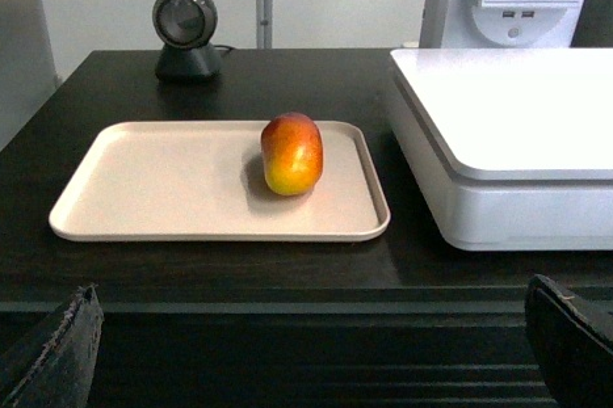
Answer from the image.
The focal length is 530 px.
Quick one: is the mango at pixel column 292, row 152 under 10 cm wide?
yes
How far does the tray at pixel column 159, row 190 sit from the small round black scanner at pixel column 185, row 33? I need it in cm. Round it.
That's roughly 32 cm.
The mango at pixel column 292, row 152 — depth? I need it in cm. Round it.
It's roughly 49 cm from the lens.
I want the one farther from the camera, the tray at pixel column 159, row 190 or the small round black scanner at pixel column 185, row 33.
That's the small round black scanner.
